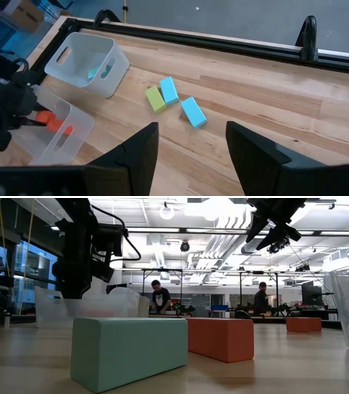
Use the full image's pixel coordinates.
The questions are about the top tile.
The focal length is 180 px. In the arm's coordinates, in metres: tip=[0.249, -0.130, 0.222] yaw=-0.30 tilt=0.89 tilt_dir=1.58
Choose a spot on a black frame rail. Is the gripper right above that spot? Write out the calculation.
Black frame rail: pixel (219, 40)
Where the gripper would land: (232, 167)
Offset right in the image ≈ 0.007 m (measured parallel to the ground, though from here the point appears left of the landing spot)
Offset up in the image ≈ 0.274 m
Image right, in the arm's axes = (cos(yaw), sin(yaw)) = (cos(-0.30), sin(-0.30)) = (0.955, -0.296)
Image up, in the arm's axes = (-sin(yaw), cos(yaw)) = (0.296, 0.955)
Move = offset right * image right + offset up * image up = 0.007 * (0.955, -0.296) + 0.274 * (0.296, 0.955) = (0.088, 0.260) m
Goal = tip + move = (0.249, -0.130) + (0.088, 0.260) = (0.337, 0.130) m
Length of the move = sqrt(0.088^2 + 0.260^2) = 0.274 m
Lined up (within 0.02 m)? 0.274 >= 0.02, so no
